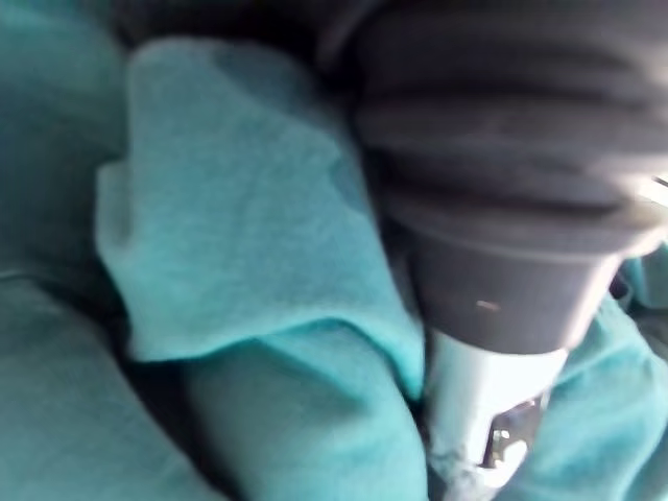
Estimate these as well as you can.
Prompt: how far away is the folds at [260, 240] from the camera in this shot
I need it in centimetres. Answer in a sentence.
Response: The range from the camera to the folds at [260, 240] is 6.5 centimetres.

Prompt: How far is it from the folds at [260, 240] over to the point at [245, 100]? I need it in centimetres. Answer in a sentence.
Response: Measured in 3D, the distance from the folds at [260, 240] to the point at [245, 100] is 3.0 centimetres.

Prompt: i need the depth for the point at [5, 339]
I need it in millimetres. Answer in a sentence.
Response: The point at [5, 339] lies at roughly 65 millimetres from the camera.

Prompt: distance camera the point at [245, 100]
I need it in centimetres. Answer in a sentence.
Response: The range from the camera to the point at [245, 100] is 6.7 centimetres.

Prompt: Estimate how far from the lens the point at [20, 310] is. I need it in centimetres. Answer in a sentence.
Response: The point at [20, 310] sits 7.0 centimetres from the camera.

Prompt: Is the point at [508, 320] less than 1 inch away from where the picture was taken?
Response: No

